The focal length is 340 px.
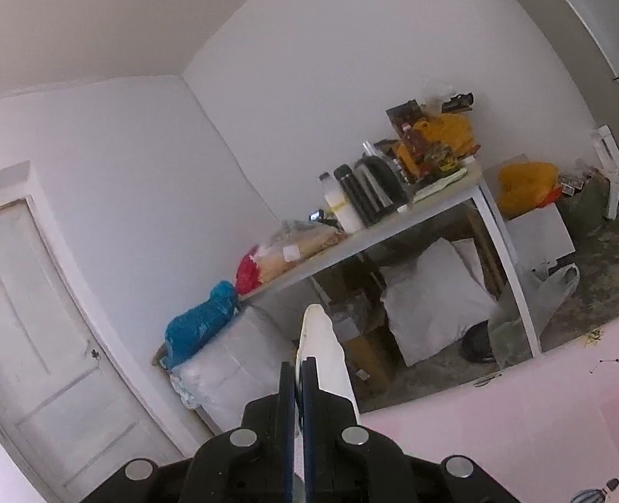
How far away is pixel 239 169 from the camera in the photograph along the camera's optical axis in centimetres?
267.9

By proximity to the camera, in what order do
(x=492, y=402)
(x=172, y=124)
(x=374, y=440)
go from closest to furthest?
(x=374, y=440) < (x=492, y=402) < (x=172, y=124)

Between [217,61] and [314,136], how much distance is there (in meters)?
1.120

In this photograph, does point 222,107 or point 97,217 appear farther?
point 222,107

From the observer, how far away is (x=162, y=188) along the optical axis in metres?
2.040

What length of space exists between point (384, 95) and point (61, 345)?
7.845ft

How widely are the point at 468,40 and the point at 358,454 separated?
7.347 feet

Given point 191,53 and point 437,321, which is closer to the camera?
point 437,321

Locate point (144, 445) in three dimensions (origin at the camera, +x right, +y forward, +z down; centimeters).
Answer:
(-91.8, 147.9, 105.9)

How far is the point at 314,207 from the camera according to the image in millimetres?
2479

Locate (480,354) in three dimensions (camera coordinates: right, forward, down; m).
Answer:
(0.703, 1.203, 0.400)

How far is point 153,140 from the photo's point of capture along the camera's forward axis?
213.9cm

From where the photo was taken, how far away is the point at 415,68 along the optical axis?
1802 mm

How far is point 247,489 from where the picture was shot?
60 millimetres

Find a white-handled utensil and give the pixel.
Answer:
(324, 360)

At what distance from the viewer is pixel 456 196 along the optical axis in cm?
87.2

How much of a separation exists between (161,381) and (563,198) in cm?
229.7

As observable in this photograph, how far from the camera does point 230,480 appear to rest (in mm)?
59
